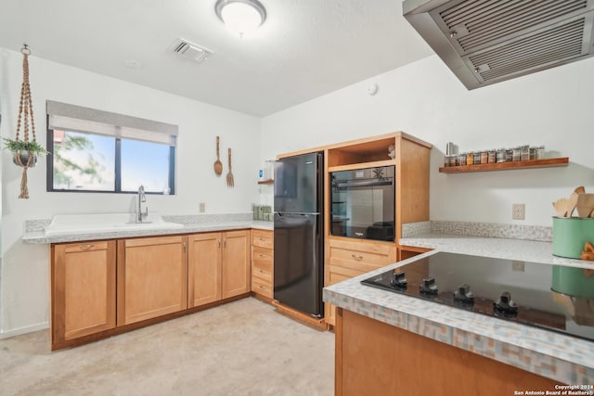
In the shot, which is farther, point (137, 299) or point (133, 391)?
point (137, 299)

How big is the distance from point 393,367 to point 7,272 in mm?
3146

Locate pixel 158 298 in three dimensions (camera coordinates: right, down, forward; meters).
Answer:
(-1.29, 0.93, 2.51)

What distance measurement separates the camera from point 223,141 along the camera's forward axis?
3.67m

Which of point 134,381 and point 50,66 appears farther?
point 50,66

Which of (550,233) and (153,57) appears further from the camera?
(153,57)

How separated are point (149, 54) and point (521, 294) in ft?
9.54

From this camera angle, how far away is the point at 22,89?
235 cm

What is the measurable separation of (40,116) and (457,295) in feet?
11.2

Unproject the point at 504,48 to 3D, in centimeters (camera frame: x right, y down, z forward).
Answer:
(78, -56, 102)

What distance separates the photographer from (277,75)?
2.74 metres

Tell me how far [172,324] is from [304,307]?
1.26 metres

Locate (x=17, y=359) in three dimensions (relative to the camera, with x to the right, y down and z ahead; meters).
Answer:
(-2.02, 1.17, 1.96)

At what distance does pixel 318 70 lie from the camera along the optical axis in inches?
104

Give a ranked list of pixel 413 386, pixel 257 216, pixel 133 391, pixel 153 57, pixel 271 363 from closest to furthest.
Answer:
pixel 413 386, pixel 133 391, pixel 271 363, pixel 153 57, pixel 257 216

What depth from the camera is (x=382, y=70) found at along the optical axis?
2611mm

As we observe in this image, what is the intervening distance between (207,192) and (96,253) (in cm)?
149

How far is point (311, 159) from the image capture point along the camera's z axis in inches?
98.7

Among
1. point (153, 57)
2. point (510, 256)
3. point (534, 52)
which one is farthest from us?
point (153, 57)

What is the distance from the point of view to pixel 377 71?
104 inches

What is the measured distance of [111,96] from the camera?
9.15 feet

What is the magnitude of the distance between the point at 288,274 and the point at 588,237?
213 centimetres

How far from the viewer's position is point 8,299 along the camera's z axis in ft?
7.53
